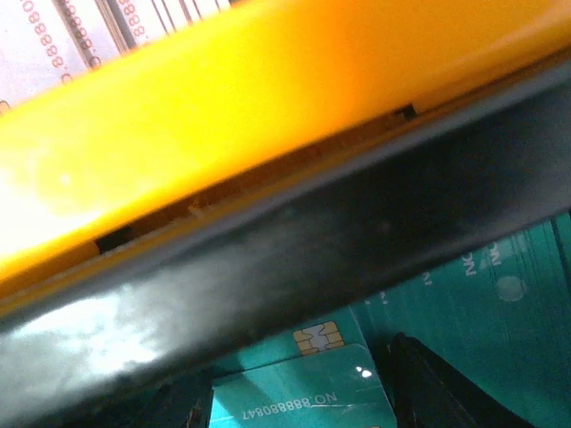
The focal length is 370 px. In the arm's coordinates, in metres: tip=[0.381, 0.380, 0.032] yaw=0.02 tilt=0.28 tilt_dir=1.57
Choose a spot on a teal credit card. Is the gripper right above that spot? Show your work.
Teal credit card: pixel (320, 404)
Spot straight below the gripper: (301, 358)
Error right in the image ≈ 0.005 m
Error up in the image ≈ -0.013 m
Image right, in the arm's axes = (cos(yaw), sin(yaw)) = (cos(0.02), sin(0.02)) = (1.000, 0.020)
Image up, in the arm's axes = (-sin(yaw), cos(yaw)) = (-0.020, 1.000)
Move = error right × image right + error up × image up = 0.005 × (1.000, 0.020) + (-0.013) × (-0.020, 1.000) = (0.005, -0.013) m
Goal = tip + move = (0.381, 0.380) + (0.005, -0.013) = (0.386, 0.367) m
Length of the move = √(0.005² + (-0.013)²) = 0.014 m
Lined up (within 0.02 m)? 0.014 < 0.02, so yes
